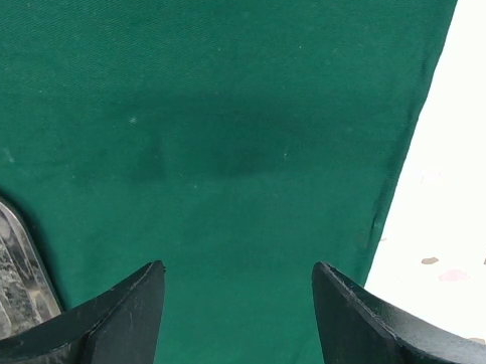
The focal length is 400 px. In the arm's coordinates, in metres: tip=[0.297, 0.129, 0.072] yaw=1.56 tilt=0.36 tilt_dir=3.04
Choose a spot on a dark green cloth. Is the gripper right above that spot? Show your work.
Dark green cloth: at (214, 127)
Where the gripper would land: (235, 200)
Offset right in the image ~ -0.008 m
Offset up in the image ~ 0.038 m
Image right, in the arm's axes = (cos(yaw), sin(yaw)) = (cos(1.56), sin(1.56)) = (0.011, 1.000)
Image up, in the arm's axes = (-sin(yaw), cos(yaw)) = (-1.000, 0.011)
Move = offset right * image right + offset up * image up = -0.008 * (0.011, 1.000) + 0.038 * (-1.000, 0.011) = (-0.038, -0.008) m
Target = tip + move = (0.297, 0.129) + (-0.038, -0.008) = (0.259, 0.121) m
Distance to move = sqrt((-0.038)**2 + (-0.008)**2) = 0.039 m
Lined up (within 0.02 m)? 0.039 >= 0.02, so no
